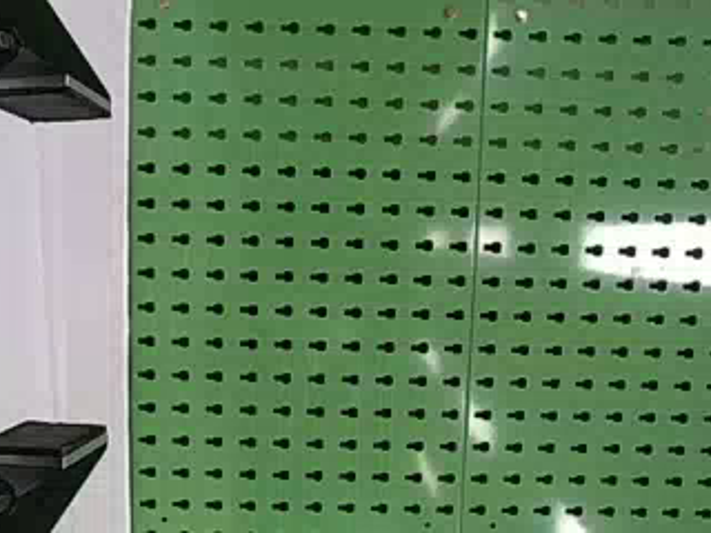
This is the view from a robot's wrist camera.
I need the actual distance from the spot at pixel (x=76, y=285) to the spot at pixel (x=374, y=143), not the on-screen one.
43.8 centimeters
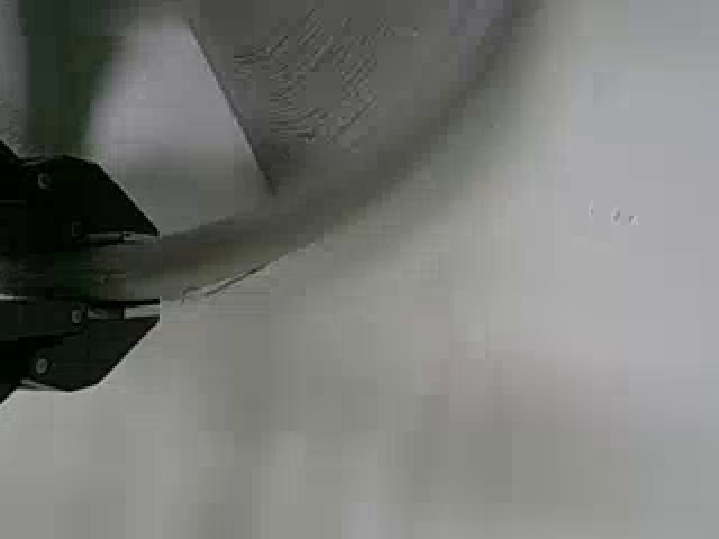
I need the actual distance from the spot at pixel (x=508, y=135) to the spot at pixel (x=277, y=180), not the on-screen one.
9.1 centimeters
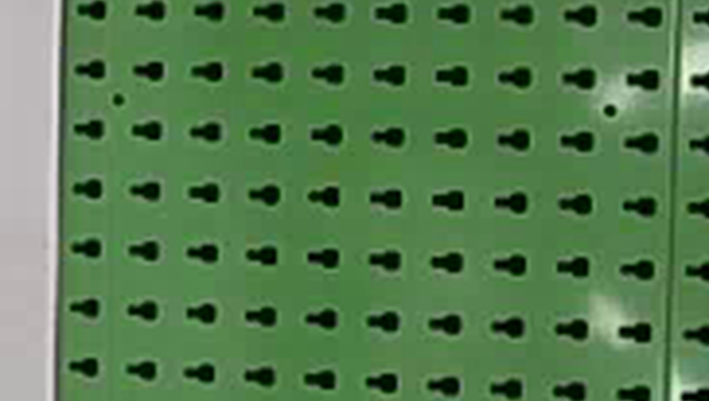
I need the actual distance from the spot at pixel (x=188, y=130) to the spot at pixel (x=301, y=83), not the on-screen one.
9.4 centimeters
